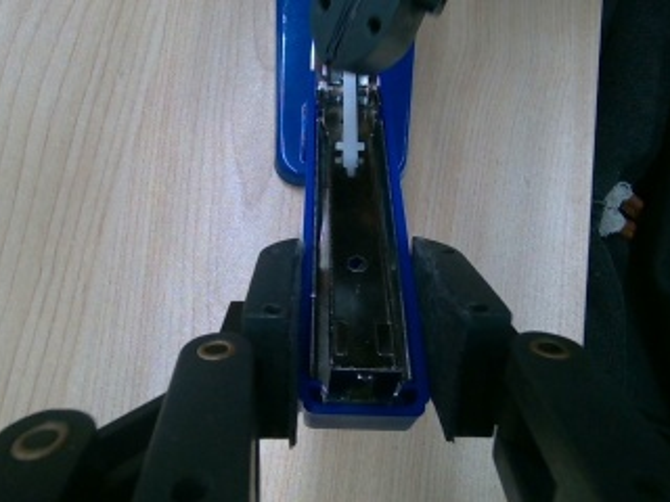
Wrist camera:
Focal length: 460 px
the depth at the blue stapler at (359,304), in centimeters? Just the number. 8.9
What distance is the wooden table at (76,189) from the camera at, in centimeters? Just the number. 17.1
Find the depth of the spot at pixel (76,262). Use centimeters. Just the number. 16.6
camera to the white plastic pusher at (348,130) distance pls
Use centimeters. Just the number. 12.1
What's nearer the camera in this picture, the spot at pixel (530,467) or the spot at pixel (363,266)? spot at pixel (530,467)
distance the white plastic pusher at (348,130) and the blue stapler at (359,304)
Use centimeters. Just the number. 5.3
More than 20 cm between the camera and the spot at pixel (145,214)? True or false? False
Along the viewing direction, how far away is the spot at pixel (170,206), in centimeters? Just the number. 17.1
